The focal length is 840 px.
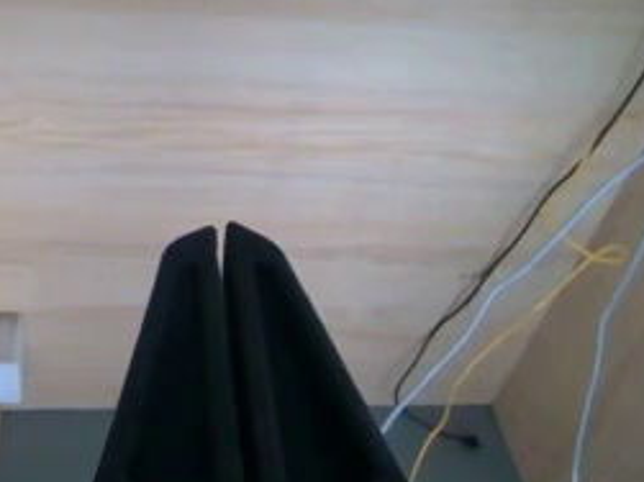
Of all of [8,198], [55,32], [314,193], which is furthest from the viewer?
[314,193]

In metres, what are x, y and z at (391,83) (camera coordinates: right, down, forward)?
(0.066, -0.157, 0.897)

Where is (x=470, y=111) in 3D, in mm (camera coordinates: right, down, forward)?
(151, -134, 947)

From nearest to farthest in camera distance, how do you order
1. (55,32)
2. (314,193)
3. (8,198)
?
1. (55,32)
2. (8,198)
3. (314,193)

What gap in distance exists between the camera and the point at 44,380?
1085 mm

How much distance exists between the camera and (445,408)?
4.237 feet

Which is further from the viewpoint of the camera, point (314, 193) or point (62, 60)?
point (314, 193)

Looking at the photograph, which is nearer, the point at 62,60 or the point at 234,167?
the point at 62,60

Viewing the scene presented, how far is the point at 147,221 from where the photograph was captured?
3.101ft

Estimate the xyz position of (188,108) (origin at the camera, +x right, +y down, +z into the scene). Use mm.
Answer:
(-135, -132, 857)

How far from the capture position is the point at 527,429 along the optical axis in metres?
1.221

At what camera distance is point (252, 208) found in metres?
0.970

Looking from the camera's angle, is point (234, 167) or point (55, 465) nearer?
point (234, 167)

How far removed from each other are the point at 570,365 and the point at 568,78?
377mm

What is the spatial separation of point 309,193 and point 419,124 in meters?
0.138

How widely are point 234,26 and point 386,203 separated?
0.981 ft

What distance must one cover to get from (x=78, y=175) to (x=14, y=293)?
195 millimetres

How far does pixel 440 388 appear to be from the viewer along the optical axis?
1.274 metres

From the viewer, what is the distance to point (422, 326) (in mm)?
1181

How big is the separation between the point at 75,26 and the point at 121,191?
198 millimetres

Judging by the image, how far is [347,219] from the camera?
3.328ft

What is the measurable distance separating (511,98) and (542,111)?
1.67 inches

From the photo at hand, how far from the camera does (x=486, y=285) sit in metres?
1.141
